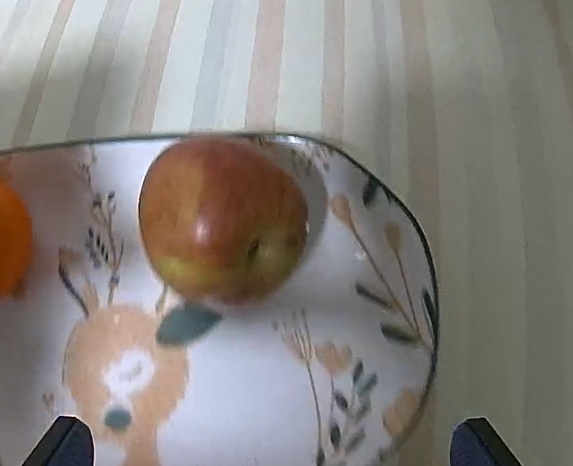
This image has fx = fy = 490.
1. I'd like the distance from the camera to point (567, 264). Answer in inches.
Looks like 8.6 in.
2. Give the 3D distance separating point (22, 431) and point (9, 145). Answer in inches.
6.6 in or so.
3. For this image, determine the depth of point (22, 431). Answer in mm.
Estimated at 200 mm.
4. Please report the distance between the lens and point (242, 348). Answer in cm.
It's roughly 21.0 cm from the lens.
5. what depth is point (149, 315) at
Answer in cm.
It's 21.8 cm away.
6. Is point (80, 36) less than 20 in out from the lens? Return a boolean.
true
